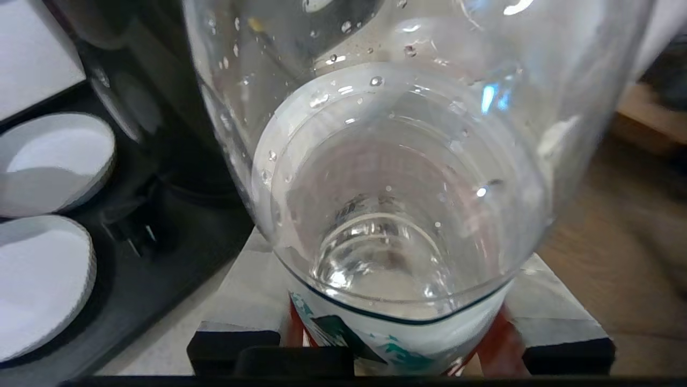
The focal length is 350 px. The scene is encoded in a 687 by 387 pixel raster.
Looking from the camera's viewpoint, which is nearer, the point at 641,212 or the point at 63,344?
the point at 63,344

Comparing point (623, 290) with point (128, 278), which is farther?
point (623, 290)

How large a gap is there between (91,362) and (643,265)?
1.505 m

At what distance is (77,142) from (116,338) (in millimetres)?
188

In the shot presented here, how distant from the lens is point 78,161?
1.014ft

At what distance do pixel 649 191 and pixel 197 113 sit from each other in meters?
1.660

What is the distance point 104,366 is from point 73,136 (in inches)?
8.22

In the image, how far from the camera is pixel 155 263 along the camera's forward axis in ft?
0.879

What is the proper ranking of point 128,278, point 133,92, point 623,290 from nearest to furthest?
point 133,92 < point 128,278 < point 623,290

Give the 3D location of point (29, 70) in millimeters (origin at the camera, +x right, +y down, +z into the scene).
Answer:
(-348, -141, 385)

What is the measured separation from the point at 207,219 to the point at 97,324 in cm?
10.4

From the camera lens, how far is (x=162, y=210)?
0.286 m

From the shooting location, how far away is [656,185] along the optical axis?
1.326m

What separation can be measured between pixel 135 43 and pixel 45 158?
222 millimetres

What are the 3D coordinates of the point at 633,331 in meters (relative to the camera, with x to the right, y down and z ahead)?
(0.885, 0.409, 1.059)

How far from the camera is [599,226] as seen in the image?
48.00 inches

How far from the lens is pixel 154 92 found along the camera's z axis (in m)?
0.194

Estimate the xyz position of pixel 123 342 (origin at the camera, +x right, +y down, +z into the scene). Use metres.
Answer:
(-0.153, 0.100, 0.240)

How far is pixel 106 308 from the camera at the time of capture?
0.250 metres

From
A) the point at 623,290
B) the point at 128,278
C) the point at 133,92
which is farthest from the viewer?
the point at 623,290

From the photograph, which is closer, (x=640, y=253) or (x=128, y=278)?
(x=128, y=278)

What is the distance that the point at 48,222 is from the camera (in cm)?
27.0

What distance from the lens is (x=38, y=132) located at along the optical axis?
320 millimetres
